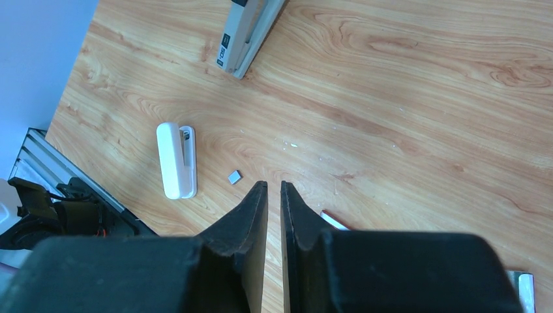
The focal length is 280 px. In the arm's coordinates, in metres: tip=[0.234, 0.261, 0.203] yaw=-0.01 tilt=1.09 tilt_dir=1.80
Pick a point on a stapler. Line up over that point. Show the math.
Stapler: pixel (246, 29)
Spot straight below the gripper: (338, 195)
Offset right in the image ~ -0.097 m
Offset up in the image ~ 0.207 m
Image right, in the arm's axes = (cos(yaw), sin(yaw)) = (cos(-0.01), sin(-0.01)) = (1.000, -0.010)
Image up, in the arm's axes = (-sin(yaw), cos(yaw)) = (0.010, 1.000)
Move = offset right * image right + offset up * image up = -0.097 * (1.000, -0.010) + 0.207 * (0.010, 1.000) = (-0.095, 0.208) m
New position = tip + move = (0.234, 0.261) + (-0.095, 0.208) = (0.139, 0.469) m
Length of the move = sqrt((-0.095)**2 + 0.208**2) = 0.229 m
Lined up to begin with (within 0.02 m)? 0.229 >= 0.02, so no
